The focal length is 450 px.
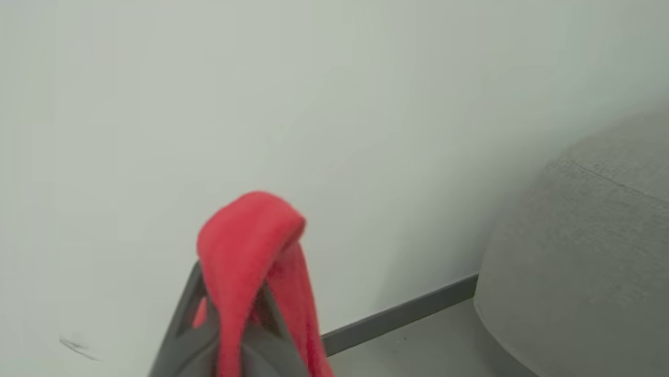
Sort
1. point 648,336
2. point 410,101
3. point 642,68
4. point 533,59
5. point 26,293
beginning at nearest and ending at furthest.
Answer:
point 26,293 < point 648,336 < point 410,101 < point 533,59 < point 642,68

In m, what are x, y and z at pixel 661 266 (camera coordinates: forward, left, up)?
(0.397, -0.253, -0.062)

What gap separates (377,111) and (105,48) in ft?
0.914

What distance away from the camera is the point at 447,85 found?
526 mm

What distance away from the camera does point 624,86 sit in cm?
71.2

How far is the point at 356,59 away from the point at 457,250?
35.8 centimetres

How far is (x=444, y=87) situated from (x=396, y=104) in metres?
0.064

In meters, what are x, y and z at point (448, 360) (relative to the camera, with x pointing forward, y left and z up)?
(0.652, -0.155, -0.237)

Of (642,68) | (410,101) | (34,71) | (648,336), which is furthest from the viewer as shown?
(642,68)

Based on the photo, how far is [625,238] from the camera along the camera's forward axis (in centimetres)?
41.9

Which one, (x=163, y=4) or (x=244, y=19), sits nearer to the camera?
(x=163, y=4)

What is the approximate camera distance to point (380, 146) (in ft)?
1.693

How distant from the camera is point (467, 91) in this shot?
1.796ft

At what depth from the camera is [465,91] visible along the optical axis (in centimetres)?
54.6

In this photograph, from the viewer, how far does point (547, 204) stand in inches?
18.91

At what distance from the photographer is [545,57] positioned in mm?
592

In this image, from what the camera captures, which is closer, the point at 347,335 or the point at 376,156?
the point at 376,156

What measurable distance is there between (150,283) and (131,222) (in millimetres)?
77

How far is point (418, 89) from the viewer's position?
506 millimetres

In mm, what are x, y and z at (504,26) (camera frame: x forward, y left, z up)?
(531, -179, 174)

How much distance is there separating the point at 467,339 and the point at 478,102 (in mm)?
341

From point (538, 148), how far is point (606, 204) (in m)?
0.251

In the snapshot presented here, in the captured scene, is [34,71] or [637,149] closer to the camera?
[34,71]
